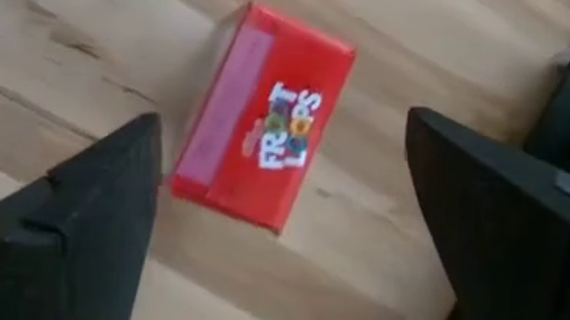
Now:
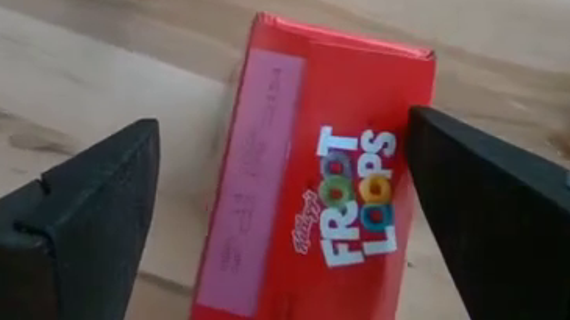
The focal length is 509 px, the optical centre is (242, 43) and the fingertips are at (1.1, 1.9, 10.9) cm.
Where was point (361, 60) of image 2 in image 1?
[309, 47]
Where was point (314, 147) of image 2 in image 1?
[268, 93]
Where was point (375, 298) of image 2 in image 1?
[283, 192]
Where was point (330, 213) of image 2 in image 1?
[269, 135]
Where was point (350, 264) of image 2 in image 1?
[273, 168]
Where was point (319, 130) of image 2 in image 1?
[274, 83]
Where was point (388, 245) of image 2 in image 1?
[299, 162]
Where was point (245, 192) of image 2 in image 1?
[220, 111]
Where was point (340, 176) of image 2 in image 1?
[280, 115]
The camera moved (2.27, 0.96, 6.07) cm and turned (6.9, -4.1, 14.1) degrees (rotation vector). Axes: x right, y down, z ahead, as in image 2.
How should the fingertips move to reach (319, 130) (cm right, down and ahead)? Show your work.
Same point in image 1: (274, 83)
Lens distortion: small
With the camera's turn undone = (274, 83) rotated by (-6.9, 4.1, -14.1) degrees = (328, 132)
Parallax in x = 328 - 319 = 9 px, too small to triangulate
Estimated depth ~ 11.1 cm
Right of the camera = (x - centre x) * depth / focal length = (319 - 242) * 11.1 / 509 = 1.7 cm
Down from the camera = (y - centre y) * depth / focal length = (130 - 43) * 11.1 / 509 = 1.9 cm
Offset = (right, down, depth) - fingertips = (1.7, 1.9, 11.1) - (1.1, 1.9, 10.9) = (0.6, 0.0, 0.2) cm
Is that point where the fingertips would close? yes
